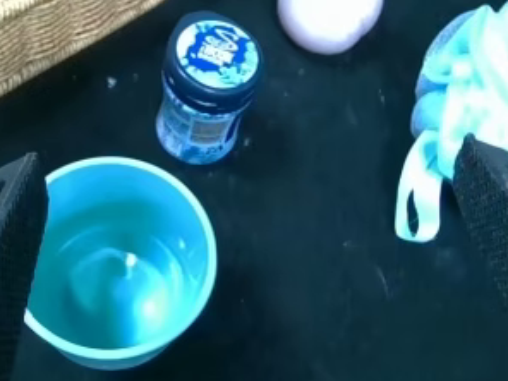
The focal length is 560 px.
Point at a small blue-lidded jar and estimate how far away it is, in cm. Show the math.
Location: (213, 55)
Edges: (163, 74), (247, 104)
Apparent span = √((247 - 163)² + (104 - 74)²) = 89 px
Real span ≈ 4.4 cm
Depth = focal length · real span / apparent span = 560 · 4.4 / 89 = 27.7 cm
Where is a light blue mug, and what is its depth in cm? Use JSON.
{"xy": [126, 261], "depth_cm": 29.3}
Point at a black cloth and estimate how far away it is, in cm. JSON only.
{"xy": [340, 380], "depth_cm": 29.2}
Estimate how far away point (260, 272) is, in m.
0.310
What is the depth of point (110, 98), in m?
0.341
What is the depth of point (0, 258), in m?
0.092
